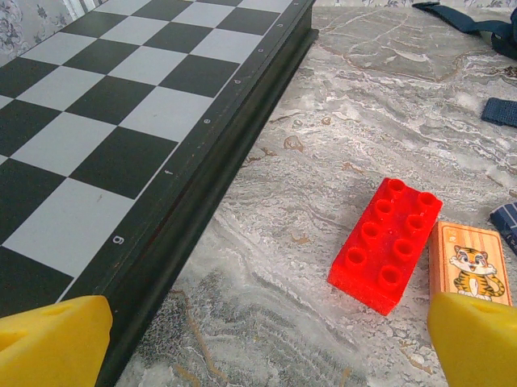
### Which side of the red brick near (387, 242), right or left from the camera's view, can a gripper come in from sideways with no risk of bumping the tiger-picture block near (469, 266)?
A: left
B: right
A

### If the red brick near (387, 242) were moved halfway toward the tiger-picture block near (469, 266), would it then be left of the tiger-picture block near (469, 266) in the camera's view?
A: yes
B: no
A

